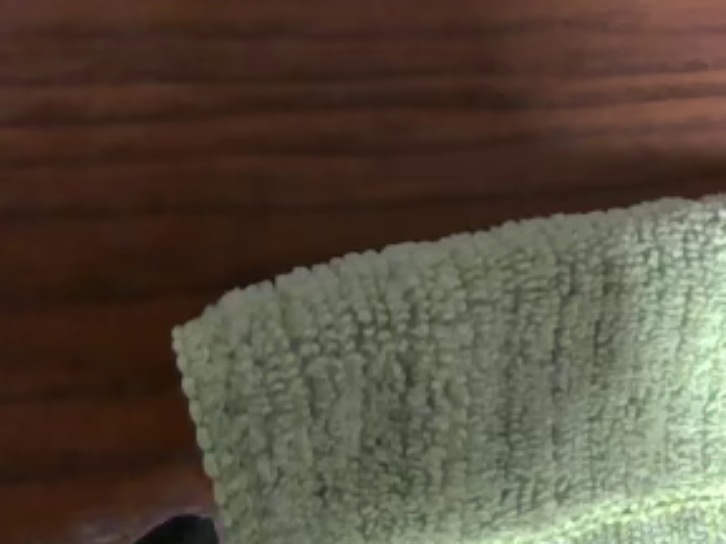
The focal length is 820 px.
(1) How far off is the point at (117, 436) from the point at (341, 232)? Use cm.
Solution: 4.1 cm
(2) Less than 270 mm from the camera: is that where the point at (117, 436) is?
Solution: yes
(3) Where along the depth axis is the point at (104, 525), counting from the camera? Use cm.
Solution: 11.4 cm
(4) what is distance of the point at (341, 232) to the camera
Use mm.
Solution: 121 mm
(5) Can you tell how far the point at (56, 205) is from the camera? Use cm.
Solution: 11.2 cm
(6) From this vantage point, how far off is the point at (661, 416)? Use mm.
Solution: 121 mm
